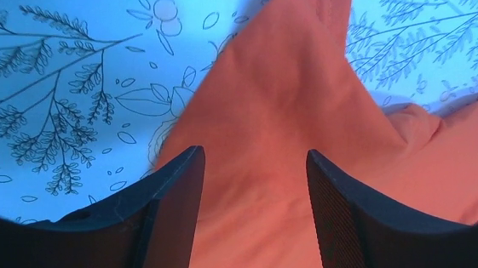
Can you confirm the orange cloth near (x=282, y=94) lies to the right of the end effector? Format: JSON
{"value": true}
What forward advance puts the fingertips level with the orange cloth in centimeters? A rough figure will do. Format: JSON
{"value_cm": 4}
